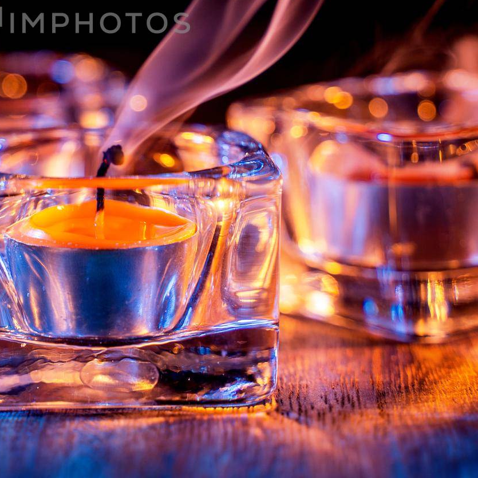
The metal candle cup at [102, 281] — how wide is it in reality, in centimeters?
Maybe 3.5 cm.
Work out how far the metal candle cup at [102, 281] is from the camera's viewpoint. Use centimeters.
About 30.5 cm from the camera.
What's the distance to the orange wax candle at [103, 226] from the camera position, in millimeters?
I'd estimate 313 mm.
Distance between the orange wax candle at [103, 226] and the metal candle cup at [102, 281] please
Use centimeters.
I get 1.2 cm.
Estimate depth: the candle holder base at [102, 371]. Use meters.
Its depth is about 0.309 m.
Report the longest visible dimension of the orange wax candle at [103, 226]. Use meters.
0.037 m end to end.
